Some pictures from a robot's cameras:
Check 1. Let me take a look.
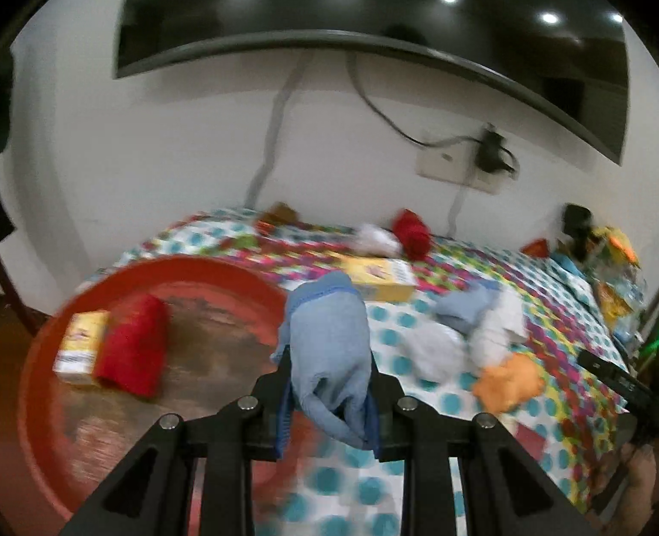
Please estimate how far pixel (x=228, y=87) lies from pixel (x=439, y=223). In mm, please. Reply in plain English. Best guess: 451 millimeters.
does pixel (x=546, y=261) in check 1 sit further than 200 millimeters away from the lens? yes
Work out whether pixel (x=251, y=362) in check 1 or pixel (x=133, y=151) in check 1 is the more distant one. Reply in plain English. Pixel (x=133, y=151) in check 1 is the farther one.
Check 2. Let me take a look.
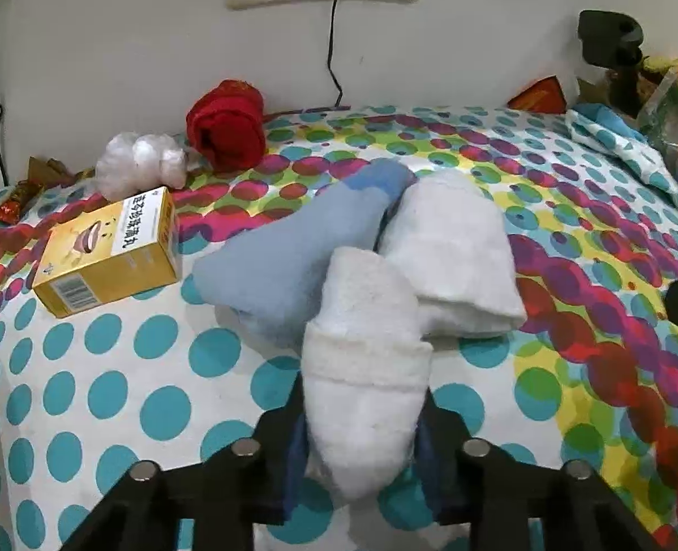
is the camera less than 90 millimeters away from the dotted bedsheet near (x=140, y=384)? no
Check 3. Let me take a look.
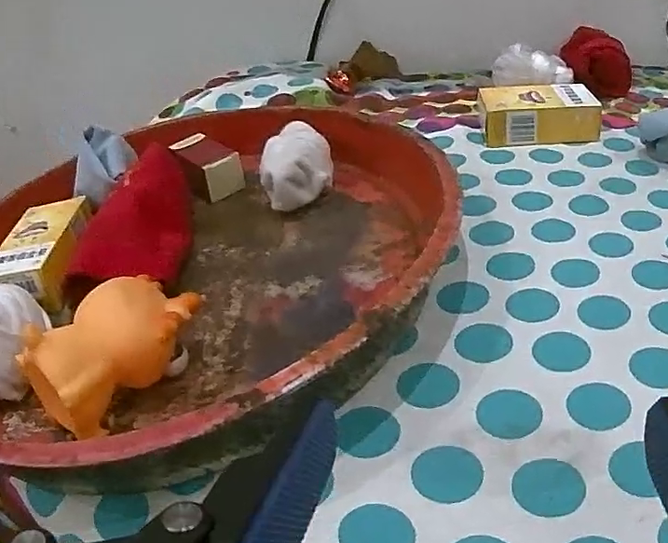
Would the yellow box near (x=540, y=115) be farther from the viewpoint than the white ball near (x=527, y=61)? no
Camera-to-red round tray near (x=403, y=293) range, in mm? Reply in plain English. 207 millimeters.
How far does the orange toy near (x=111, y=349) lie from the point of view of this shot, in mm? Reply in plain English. About 217 millimeters.
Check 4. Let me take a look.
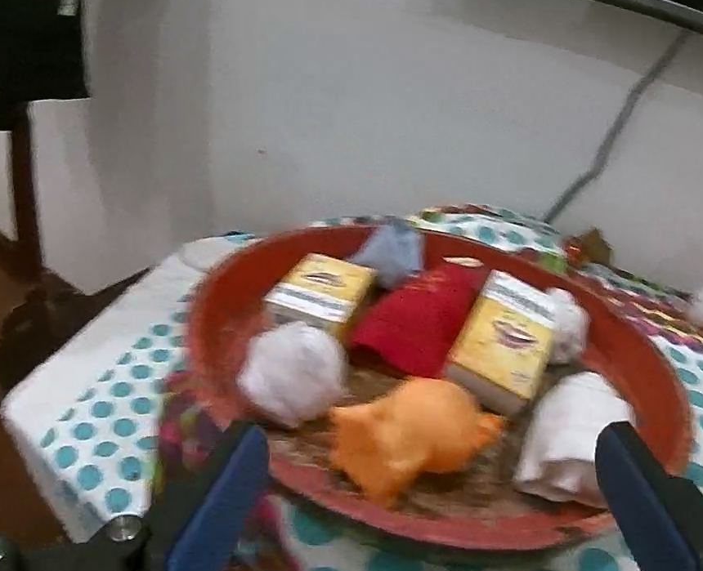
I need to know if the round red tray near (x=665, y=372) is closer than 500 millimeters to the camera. yes
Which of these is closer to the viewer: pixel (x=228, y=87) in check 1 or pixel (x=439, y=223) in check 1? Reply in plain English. That would be pixel (x=228, y=87) in check 1.
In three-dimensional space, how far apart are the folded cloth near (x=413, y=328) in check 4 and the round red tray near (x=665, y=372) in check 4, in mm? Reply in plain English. I'd say 182 millimeters.
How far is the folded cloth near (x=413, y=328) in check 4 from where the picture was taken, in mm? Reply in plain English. Estimated at 314 millimeters.
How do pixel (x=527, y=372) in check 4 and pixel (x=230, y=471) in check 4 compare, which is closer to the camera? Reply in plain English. The nearer one is pixel (x=230, y=471) in check 4.
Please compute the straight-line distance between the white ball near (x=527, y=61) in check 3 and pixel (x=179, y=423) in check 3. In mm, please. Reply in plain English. I'd say 415 millimeters.
